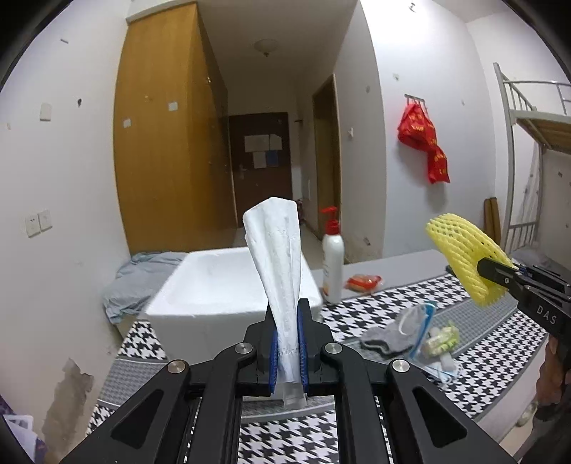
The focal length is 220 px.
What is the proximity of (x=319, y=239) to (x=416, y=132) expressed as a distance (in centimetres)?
215.7

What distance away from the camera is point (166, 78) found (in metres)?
0.96

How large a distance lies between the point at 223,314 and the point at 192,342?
0.05 metres

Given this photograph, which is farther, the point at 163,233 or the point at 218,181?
the point at 218,181

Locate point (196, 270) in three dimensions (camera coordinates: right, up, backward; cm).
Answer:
(-14.0, -3.4, -31.8)

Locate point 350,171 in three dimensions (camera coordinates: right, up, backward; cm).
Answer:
(58.2, 70.4, -187.5)

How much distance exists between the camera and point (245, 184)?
147.66 inches

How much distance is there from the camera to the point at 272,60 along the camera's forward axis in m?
2.14

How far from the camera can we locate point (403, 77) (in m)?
1.07

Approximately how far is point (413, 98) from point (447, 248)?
164.1 centimetres

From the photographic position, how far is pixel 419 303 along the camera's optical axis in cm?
41.3

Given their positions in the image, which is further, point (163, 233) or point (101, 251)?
point (163, 233)

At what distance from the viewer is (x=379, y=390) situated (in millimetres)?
64

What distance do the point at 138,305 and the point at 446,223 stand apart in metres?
1.25

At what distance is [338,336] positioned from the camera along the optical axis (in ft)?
1.19

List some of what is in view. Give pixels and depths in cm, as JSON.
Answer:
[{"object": "open white foam box", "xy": [200, 286], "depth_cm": 32.3}, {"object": "green packet", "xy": [443, 337], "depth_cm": 26.0}, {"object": "blue face mask", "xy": [423, 328], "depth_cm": 26.3}, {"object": "white pump bottle", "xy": [333, 264], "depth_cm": 42.5}, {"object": "houndstooth tablecloth", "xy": [393, 311], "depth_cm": 40.9}, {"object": "folded white tissue", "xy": [280, 257], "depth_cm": 12.1}]

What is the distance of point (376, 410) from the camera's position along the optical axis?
4.8 centimetres
